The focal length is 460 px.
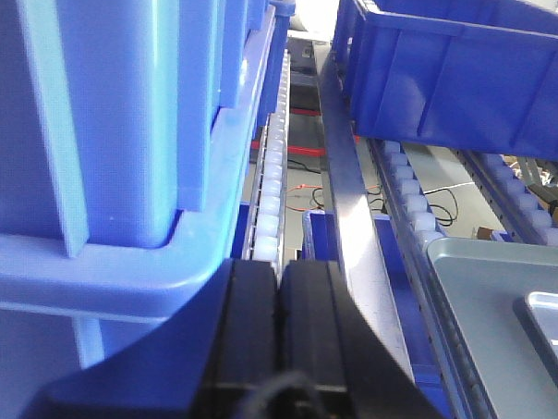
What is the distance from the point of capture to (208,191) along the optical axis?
0.642 feet

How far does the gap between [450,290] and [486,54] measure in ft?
1.093

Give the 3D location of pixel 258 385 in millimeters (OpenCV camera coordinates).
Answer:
(-3, 28, 73)

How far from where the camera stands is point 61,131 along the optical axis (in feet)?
0.462

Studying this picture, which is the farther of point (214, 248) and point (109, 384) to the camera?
point (214, 248)

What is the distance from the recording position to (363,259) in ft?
1.344

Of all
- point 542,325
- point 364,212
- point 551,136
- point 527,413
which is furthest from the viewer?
point 551,136

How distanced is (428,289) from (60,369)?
0.314m

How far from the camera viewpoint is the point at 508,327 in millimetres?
361

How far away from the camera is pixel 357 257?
41.0cm

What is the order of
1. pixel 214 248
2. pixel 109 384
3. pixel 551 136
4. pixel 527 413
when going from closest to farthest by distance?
pixel 109 384, pixel 214 248, pixel 527 413, pixel 551 136

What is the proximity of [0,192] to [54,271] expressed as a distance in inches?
1.32

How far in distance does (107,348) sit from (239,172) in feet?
0.329

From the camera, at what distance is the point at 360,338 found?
0.275 ft

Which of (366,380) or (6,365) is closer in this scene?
(366,380)

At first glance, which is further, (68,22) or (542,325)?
(542,325)

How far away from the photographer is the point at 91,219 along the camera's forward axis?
159 millimetres

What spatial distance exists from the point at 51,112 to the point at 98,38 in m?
0.026

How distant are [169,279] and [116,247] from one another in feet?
0.081

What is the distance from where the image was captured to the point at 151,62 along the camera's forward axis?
0.139 meters

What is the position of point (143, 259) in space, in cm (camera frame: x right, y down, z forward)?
(-4.6, 1.7, 15.6)

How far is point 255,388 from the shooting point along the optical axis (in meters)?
0.073

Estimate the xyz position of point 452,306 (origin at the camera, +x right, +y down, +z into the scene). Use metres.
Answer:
(0.139, 0.078, 0.376)
